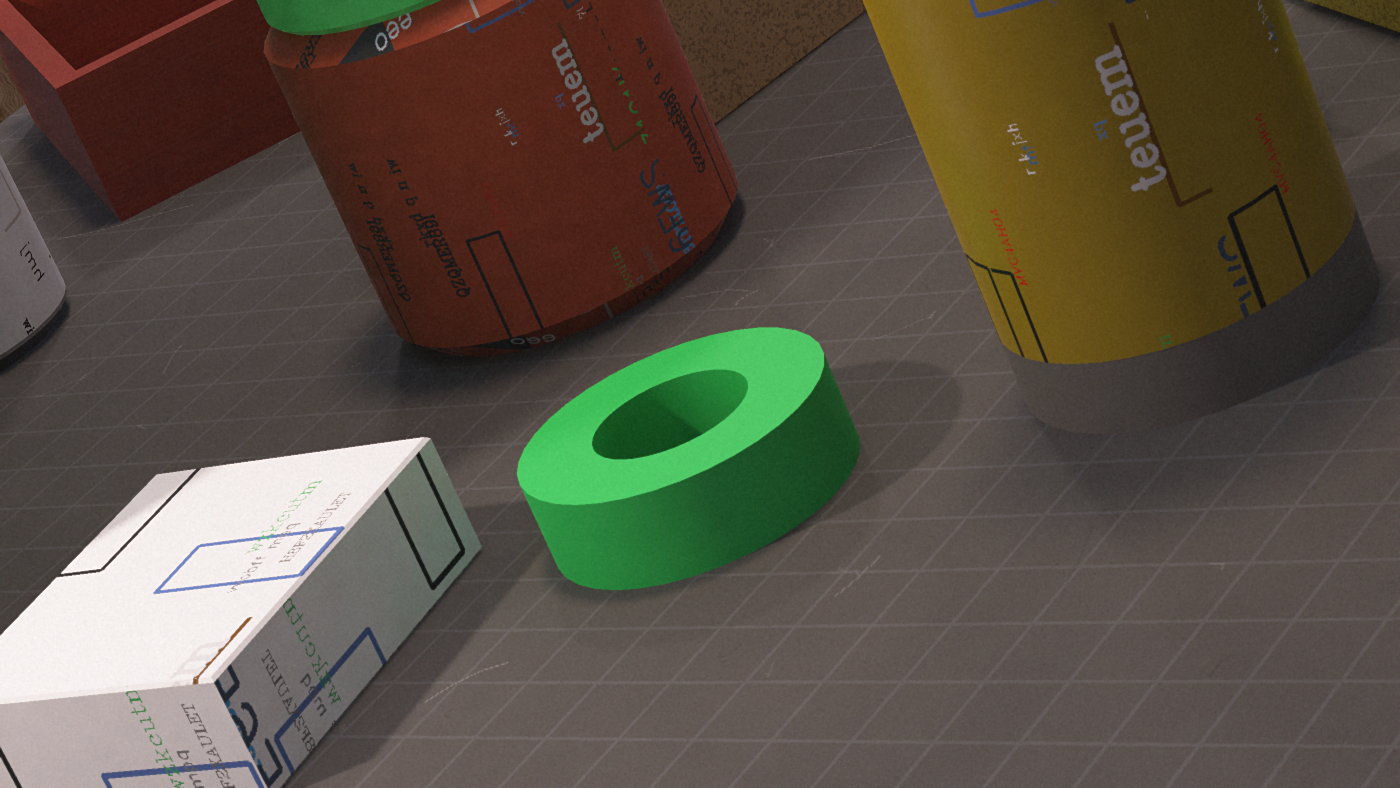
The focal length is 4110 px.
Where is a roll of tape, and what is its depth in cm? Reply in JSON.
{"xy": [689, 459], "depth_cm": 75.8}
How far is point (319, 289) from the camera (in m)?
0.975
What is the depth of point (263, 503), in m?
0.797
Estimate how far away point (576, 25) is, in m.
0.864
